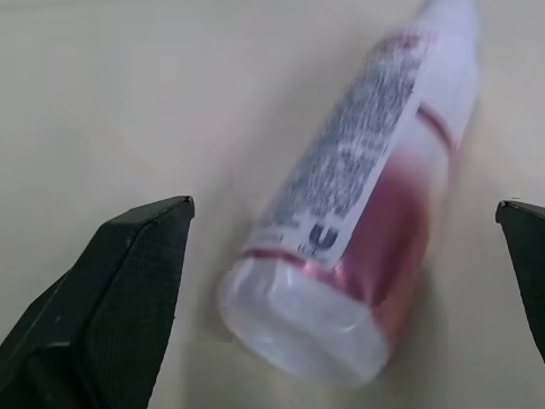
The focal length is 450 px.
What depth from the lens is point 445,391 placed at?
3.94 inches

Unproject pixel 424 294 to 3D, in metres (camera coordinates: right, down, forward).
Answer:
(0.040, 0.024, 0.116)

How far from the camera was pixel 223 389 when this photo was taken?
0.10 metres

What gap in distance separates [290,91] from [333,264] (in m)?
0.09

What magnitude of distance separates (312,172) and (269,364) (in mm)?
48

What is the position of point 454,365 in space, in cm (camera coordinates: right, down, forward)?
(4.3, 3.8, 10.3)

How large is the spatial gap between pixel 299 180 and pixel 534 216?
0.05 meters

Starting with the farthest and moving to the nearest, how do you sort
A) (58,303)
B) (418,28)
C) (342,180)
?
(418,28) > (342,180) > (58,303)

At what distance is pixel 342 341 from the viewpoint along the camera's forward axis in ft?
0.32

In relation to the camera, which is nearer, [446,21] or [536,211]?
[536,211]

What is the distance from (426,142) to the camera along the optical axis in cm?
11.7

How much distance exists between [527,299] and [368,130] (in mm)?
55

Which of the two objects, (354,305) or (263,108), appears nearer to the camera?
(354,305)

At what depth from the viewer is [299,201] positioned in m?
0.11

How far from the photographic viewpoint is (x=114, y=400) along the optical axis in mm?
66

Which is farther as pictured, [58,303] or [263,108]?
[263,108]

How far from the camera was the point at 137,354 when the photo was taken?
7.3cm

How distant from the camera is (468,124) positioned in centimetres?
15.5

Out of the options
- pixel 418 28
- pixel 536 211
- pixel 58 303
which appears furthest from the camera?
pixel 418 28

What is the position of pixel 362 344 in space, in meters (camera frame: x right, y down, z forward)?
(0.020, 0.031, 0.097)

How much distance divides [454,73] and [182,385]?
0.384ft

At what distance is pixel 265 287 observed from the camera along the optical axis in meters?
0.10
